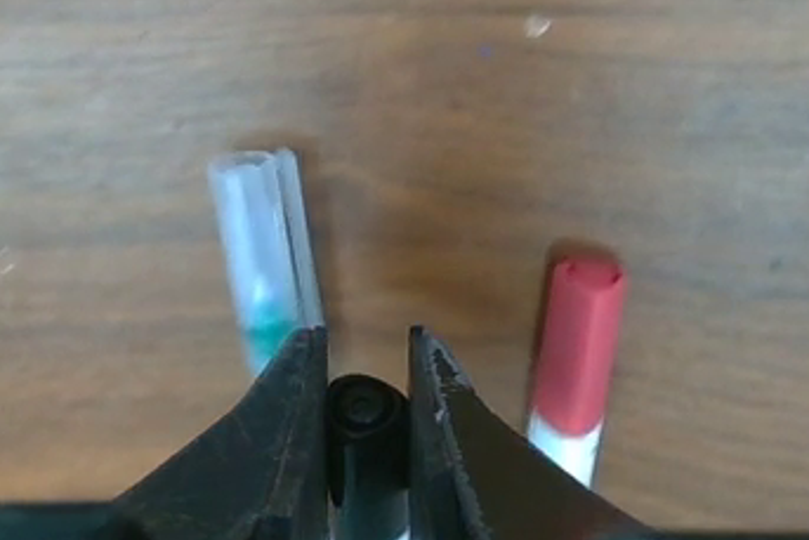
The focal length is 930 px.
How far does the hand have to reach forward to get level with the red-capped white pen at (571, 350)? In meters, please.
0.006 m
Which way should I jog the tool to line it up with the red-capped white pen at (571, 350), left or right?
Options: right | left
right
